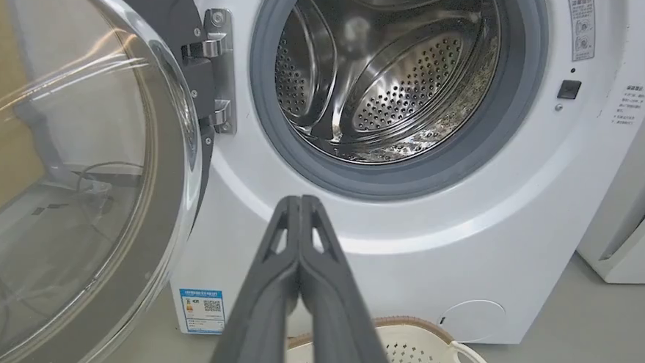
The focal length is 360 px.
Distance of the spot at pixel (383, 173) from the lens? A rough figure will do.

Somewhere near 506 mm.

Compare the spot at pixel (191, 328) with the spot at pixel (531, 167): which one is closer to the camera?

It looks like the spot at pixel (531, 167) is nearer.

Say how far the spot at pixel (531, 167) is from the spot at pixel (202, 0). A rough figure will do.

About 450 mm apart.

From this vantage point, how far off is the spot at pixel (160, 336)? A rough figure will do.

I'd say 637 mm.

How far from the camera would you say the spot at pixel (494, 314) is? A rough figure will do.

I'd estimate 594 mm.

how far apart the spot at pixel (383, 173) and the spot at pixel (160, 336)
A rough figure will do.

Straight line: 504 mm.

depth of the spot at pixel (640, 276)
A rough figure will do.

That's 800 mm.

